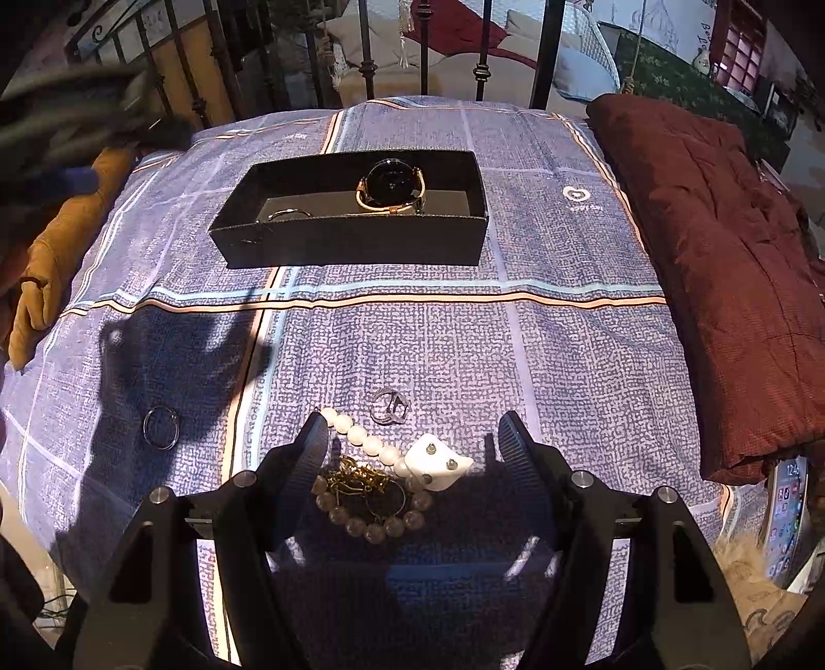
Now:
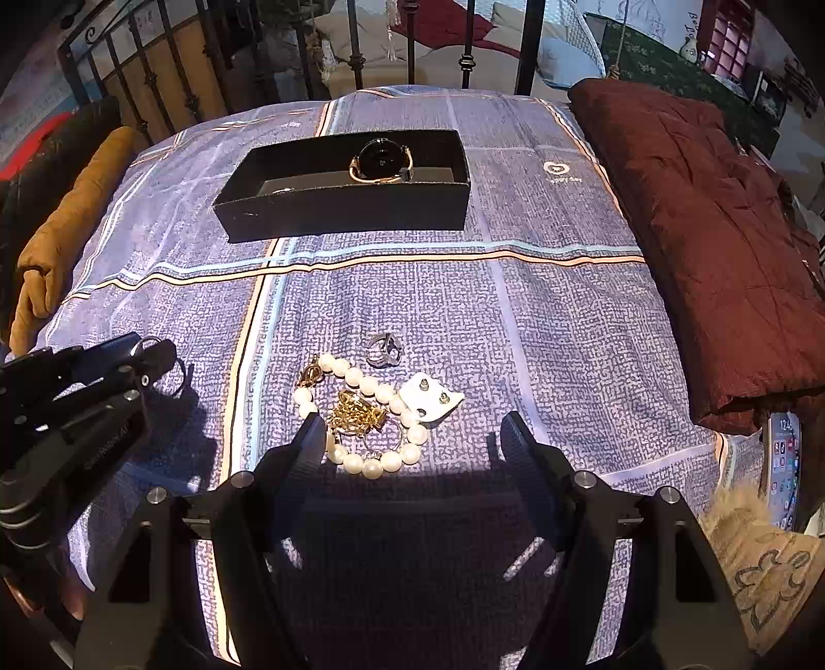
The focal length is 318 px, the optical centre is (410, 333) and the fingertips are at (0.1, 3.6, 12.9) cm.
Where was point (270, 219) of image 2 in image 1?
[271, 246]
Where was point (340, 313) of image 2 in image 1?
[343, 360]
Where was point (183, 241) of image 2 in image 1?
[181, 263]
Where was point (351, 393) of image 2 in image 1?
[353, 451]
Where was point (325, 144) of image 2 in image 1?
[331, 161]
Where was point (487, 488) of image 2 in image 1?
[490, 557]
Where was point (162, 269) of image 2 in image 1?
[157, 294]
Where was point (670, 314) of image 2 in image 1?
[689, 364]
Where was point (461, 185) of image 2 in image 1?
[477, 219]
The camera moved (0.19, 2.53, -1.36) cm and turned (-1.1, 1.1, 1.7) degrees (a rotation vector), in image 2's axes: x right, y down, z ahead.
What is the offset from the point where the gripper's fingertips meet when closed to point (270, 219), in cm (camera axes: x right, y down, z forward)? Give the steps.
In image 1: (271, 246)
Lens distortion: too large to triangulate
Depth by eye ~ 21.4 cm
Right of the camera ~ -10.7 cm
Down from the camera ~ -8.7 cm
Offset = (right, down, depth) - fingertips = (-10.7, -8.7, 21.4) - (0.1, 3.6, 12.9) = (-10.8, -12.3, 8.5) cm
Would closing now pinch that exact spot? no
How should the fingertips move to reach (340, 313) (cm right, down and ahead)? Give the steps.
In image 1: (343, 360)
Lens distortion: small
Corrected for the turn = (343, 360) rotated by (1.1, -1.1, -1.7) degrees = (337, 356)
Parallax in y = 356 - 313 = 43 px
Pixels from centre = 356 - 333 = 23 px
Depth = (focal length * move down - pixels from centre * move ahead) / parallax = (318 * 2.53 - 23 * (-1.36)) / 43 = (804.54 - (-31.28)) / 43 = 835.82 / 43 = 19.4 cm
Right of the camera = (x - centre x) * depth / focal length = (340 - 410) * 19.4 / 318 = -4.3 cm
Down from the camera = (y - centre y) * depth / focal length = (313 - 333) * 19.4 / 318 = -1.2 cm
Offset = (right, down, depth) - fingertips = (-4.3, -1.2, 19.4) - (0.1, 3.6, 12.9) = (-4.4, -4.8, 6.5) cm
Would closing now pinch that exact spot? no
